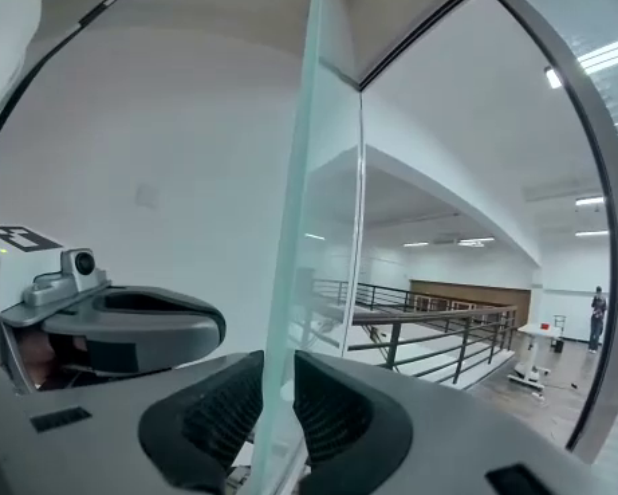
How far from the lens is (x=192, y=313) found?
114 millimetres

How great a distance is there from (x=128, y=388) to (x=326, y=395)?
3.18 inches

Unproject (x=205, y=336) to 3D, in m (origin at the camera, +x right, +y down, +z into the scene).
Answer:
(-0.060, 0.053, 0.104)

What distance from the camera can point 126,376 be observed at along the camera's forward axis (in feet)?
0.239

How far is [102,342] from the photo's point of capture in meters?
0.065

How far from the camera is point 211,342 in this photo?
0.347ft

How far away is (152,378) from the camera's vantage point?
57 millimetres

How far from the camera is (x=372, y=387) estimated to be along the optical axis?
6.8cm

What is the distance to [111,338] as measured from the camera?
69mm

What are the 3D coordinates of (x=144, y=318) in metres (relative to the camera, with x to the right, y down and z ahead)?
(-0.093, 0.040, 0.089)

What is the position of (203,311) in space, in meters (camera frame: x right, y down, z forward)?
(-0.070, 0.043, 0.120)

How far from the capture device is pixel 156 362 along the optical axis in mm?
84

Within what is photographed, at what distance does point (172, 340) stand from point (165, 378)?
0.115 ft

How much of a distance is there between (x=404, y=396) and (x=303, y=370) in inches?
1.98

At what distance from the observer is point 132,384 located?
50mm
